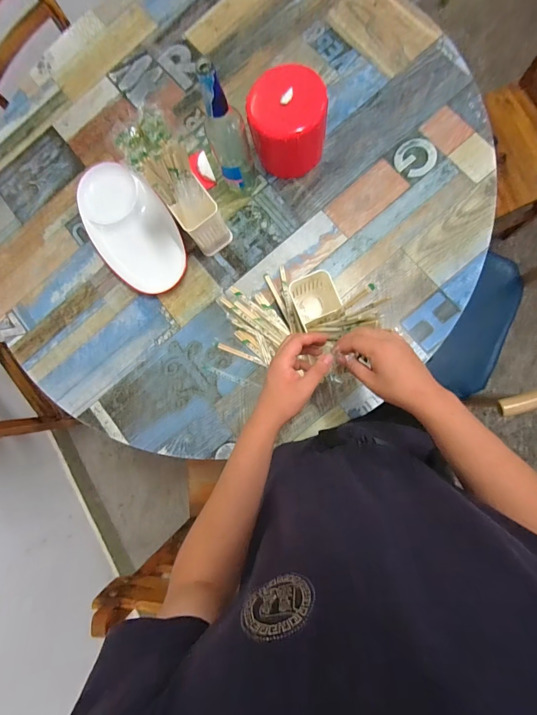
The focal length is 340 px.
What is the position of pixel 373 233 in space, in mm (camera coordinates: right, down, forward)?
(215, -253, 702)

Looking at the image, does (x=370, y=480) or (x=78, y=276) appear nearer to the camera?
(x=370, y=480)

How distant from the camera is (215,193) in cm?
74.0

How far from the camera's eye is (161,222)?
29.70 inches

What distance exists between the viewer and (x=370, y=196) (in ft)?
2.329

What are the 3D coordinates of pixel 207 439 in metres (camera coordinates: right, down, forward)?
(-0.127, 0.169, 0.710)

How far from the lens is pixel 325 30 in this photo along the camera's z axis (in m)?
0.749

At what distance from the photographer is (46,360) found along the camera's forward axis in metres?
0.753

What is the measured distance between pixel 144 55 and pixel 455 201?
2.523ft

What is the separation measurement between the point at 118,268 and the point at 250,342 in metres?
0.326

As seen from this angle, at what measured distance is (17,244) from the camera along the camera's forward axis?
78.6 cm

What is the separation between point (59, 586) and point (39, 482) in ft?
1.128

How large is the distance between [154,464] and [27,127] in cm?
119.9

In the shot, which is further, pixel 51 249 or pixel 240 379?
pixel 51 249

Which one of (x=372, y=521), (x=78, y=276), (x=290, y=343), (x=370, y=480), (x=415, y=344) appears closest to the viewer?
(x=372, y=521)

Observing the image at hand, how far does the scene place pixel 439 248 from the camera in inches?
26.94

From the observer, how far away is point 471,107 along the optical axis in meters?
0.690

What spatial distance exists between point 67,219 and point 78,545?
1.115 m

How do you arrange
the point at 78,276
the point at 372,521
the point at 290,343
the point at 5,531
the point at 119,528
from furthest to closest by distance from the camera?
the point at 119,528
the point at 5,531
the point at 78,276
the point at 290,343
the point at 372,521

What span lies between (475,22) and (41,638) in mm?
2750

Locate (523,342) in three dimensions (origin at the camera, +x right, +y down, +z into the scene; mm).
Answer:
(960, -55, 1290)

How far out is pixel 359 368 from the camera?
0.438 metres

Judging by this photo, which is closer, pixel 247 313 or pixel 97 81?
pixel 247 313
